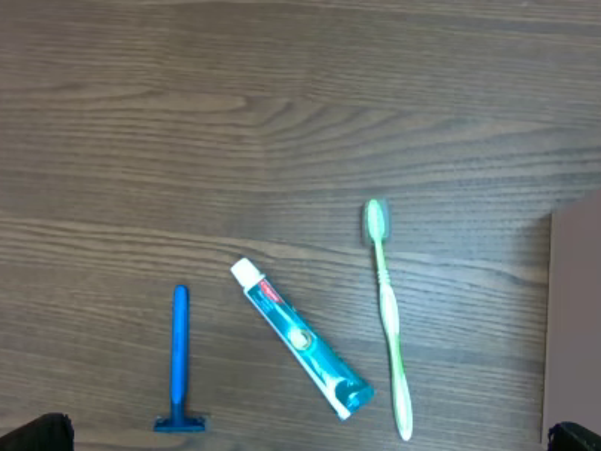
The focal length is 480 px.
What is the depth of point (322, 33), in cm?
41.6
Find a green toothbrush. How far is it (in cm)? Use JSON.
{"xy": [376, 224], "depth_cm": 37.3}
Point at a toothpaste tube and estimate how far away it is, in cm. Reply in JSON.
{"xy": [346, 390], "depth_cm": 36.9}
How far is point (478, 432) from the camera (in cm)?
37.1
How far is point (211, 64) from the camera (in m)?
0.417
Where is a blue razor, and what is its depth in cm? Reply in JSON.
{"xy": [178, 423], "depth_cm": 36.9}
